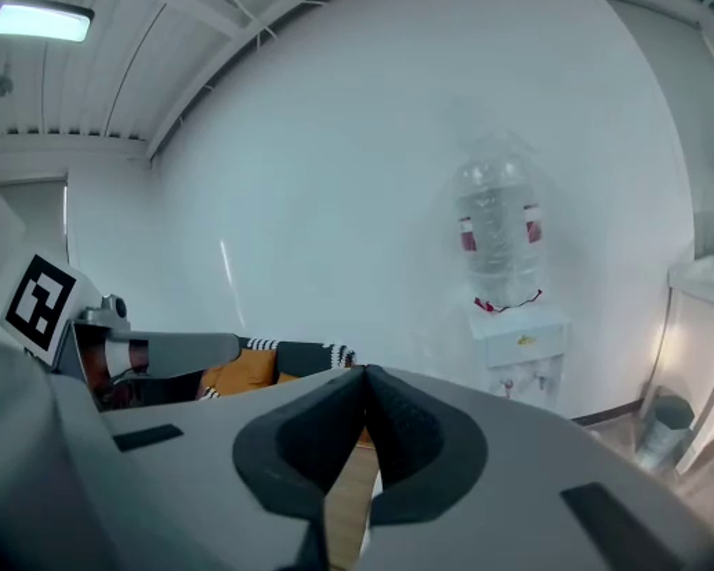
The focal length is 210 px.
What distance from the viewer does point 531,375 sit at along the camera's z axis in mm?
491

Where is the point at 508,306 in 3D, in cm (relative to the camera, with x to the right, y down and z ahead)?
(46.6, 7.3, 55.3)

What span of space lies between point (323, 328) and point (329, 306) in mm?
140

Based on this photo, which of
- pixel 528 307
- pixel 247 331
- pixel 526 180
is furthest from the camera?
pixel 247 331

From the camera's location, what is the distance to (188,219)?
1495 mm

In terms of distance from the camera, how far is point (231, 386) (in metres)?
1.145

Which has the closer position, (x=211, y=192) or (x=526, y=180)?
(x=526, y=180)

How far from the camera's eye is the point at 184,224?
60.54 inches

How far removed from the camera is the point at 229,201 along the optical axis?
122.6 centimetres

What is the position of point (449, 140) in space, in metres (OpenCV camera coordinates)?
(0.362, -0.564, 0.654)

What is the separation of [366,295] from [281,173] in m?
0.807

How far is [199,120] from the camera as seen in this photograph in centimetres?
124.3

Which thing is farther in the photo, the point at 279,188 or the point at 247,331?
the point at 247,331

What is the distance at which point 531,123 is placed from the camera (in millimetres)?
500

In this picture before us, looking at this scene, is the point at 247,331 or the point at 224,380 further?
the point at 247,331

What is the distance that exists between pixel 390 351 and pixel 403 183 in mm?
776

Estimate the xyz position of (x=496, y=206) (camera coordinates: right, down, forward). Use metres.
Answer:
(0.375, -0.206, 0.465)

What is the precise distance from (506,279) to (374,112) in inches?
33.84

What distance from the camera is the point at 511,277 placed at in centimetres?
49.0

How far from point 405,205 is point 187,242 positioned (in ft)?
6.240

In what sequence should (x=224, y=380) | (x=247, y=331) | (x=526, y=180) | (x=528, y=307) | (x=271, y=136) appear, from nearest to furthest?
(x=526, y=180) < (x=528, y=307) < (x=271, y=136) < (x=224, y=380) < (x=247, y=331)

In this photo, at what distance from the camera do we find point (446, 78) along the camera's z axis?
1.875 feet

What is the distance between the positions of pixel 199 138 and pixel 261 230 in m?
1.190
